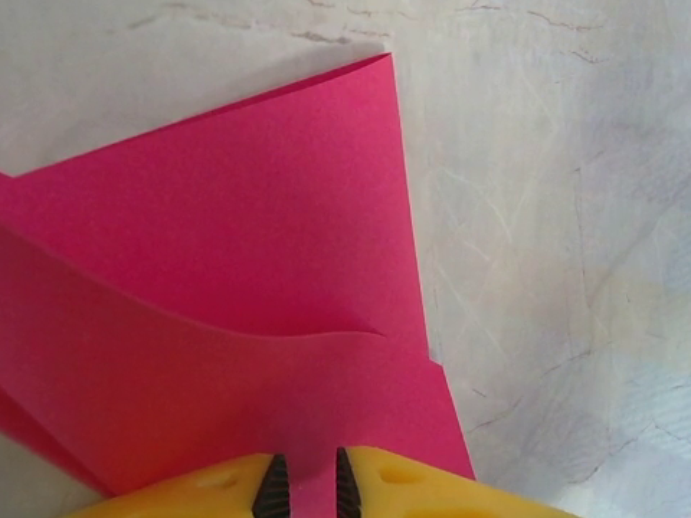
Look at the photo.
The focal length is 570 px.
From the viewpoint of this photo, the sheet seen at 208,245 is 7.1 cm away.
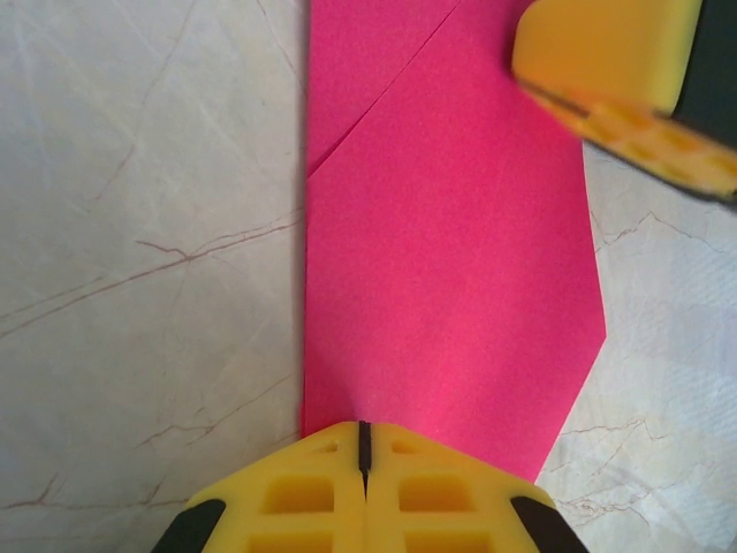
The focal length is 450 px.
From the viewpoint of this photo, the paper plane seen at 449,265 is 10.4 cm away.
